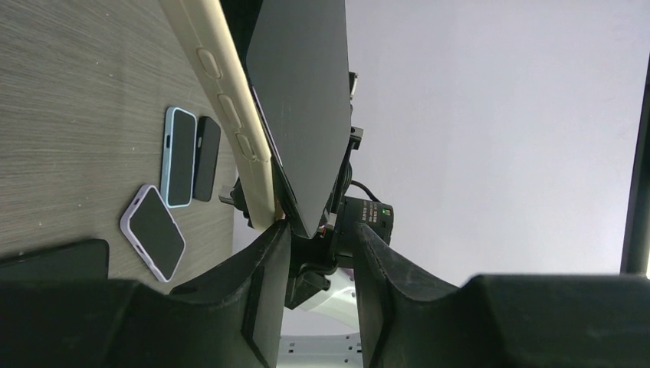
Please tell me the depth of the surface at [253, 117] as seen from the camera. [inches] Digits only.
3.7
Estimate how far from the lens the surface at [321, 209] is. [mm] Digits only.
173
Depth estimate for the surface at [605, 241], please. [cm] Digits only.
77.3
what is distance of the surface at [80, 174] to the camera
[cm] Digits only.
34.3
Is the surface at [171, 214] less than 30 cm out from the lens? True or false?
false
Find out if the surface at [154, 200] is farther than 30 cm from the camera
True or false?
true
